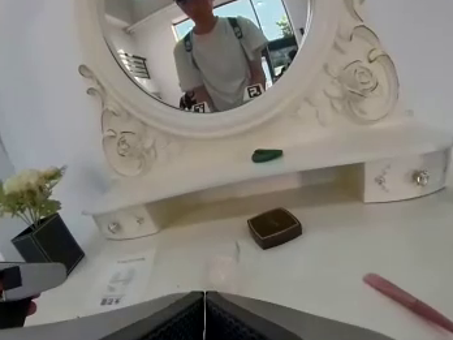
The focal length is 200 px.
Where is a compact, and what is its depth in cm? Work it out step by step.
Pixel: (275, 227)
Opposite edges: (252, 236), (296, 218)
Size in the image = √((296 − 252)² + (236 − 218)²) = 48 px
Physical size ≈ 6.9 cm
Distance from the camera = focal length × physical size ÷ size in the image = 200 × 6.9 ÷ 48 = 28.8 cm
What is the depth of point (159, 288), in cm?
25.1
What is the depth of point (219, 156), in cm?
40.8
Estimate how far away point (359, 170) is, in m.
0.266
